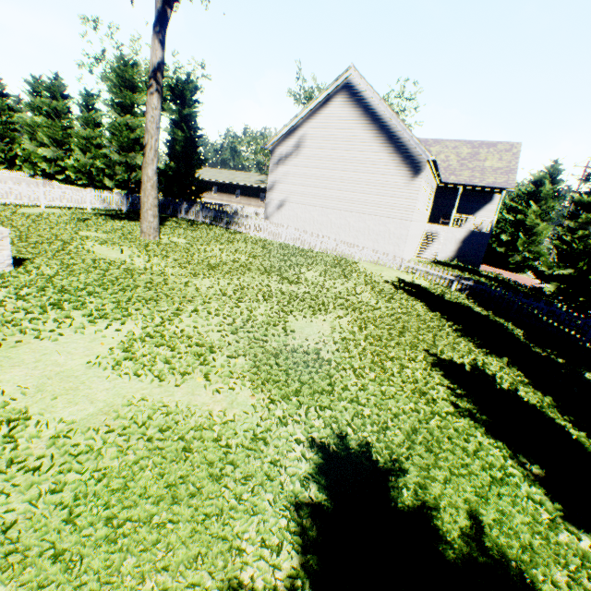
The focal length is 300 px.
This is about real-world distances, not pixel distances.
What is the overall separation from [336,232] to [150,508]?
18225mm

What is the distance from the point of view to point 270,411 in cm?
430

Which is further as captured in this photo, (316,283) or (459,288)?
(459,288)

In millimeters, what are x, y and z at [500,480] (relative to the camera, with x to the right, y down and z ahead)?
(2936, 2658, 4242)

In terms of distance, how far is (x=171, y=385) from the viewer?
14.6ft

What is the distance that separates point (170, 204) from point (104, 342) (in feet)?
75.5

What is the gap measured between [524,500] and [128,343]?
6.50 m

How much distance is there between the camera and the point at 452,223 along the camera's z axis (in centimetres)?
2714

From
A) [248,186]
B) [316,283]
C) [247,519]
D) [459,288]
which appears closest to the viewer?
[247,519]

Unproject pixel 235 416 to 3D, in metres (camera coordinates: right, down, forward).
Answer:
(-0.84, 1.68, 4.12)

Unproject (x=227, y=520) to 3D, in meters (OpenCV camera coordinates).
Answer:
(-0.67, 2.23, 2.93)

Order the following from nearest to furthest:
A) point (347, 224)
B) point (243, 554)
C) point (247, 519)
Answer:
point (243, 554) → point (247, 519) → point (347, 224)

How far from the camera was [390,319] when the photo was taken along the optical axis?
8953mm

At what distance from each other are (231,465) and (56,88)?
45.9 m

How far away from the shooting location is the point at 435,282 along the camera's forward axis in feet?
49.8

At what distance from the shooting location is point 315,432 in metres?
4.26

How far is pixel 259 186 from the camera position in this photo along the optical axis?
47625mm

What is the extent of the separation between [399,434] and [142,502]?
3.51m

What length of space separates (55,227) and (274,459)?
14882 mm

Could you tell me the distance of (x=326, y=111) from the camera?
18250mm

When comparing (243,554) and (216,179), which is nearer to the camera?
(243,554)

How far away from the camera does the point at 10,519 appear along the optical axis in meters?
2.52

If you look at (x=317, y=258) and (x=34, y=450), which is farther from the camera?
(x=317, y=258)
